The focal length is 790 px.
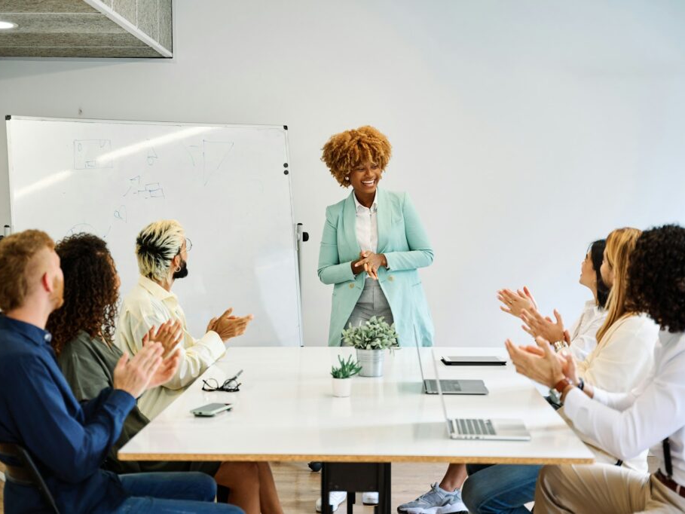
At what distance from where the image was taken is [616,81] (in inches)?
179

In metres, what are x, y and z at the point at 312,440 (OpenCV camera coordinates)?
(-0.07, 0.45, 1.91)

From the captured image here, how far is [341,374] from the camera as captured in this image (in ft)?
7.68

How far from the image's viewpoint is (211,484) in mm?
2288

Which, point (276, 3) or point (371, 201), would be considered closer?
point (371, 201)

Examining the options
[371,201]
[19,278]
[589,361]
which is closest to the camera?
[19,278]

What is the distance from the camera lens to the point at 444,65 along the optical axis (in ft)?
15.0

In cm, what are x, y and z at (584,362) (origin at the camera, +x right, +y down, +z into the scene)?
(82, 36, 265)

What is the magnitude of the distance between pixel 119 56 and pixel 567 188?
2.72 meters

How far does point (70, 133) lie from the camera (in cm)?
432

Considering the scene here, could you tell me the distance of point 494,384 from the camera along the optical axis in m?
2.53

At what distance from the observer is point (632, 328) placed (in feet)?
7.73

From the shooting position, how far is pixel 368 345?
261cm

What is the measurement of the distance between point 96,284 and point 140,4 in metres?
2.15

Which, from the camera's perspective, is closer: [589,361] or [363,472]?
[363,472]

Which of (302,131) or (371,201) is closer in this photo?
(371,201)

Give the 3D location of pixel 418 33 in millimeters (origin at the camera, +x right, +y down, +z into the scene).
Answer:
(442, -1296, 4556)

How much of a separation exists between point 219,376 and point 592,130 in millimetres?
2914

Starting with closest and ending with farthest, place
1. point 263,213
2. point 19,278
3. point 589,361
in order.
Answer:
point 19,278 → point 589,361 → point 263,213

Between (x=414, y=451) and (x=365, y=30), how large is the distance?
327 cm

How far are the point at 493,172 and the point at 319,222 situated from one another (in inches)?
41.8

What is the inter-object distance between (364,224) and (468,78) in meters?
1.37

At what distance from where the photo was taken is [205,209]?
14.3 ft
